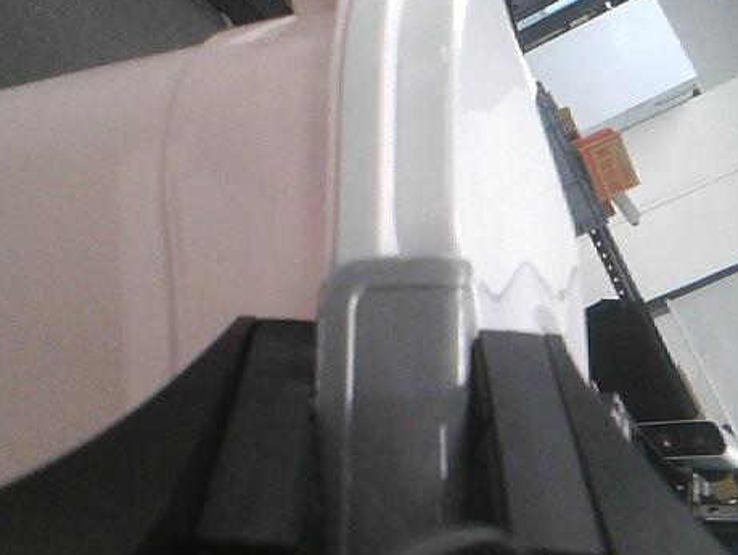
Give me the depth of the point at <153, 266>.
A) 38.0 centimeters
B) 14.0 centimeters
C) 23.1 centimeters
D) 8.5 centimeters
B)
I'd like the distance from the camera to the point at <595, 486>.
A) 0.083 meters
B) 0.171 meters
A)
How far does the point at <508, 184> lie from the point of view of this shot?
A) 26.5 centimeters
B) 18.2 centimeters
B)
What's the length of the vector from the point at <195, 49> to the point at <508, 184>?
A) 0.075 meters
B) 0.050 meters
A)
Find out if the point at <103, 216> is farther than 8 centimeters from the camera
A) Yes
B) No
A)
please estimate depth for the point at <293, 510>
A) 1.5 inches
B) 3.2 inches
B)
